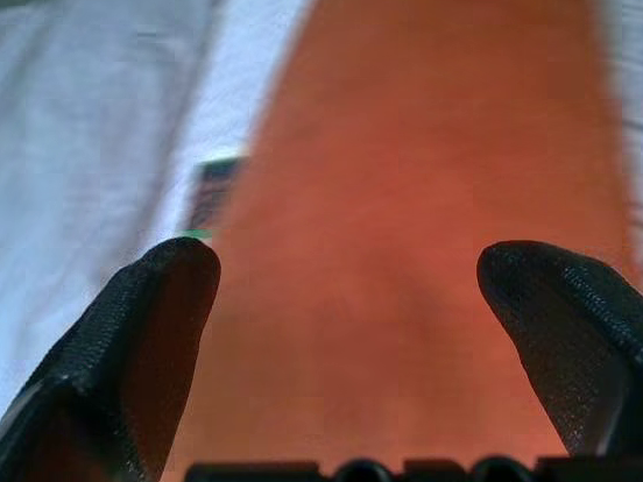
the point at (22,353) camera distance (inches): 15.0
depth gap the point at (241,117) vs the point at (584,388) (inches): 17.1
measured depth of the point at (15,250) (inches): 17.8
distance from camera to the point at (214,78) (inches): 23.0
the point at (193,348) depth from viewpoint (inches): 3.6
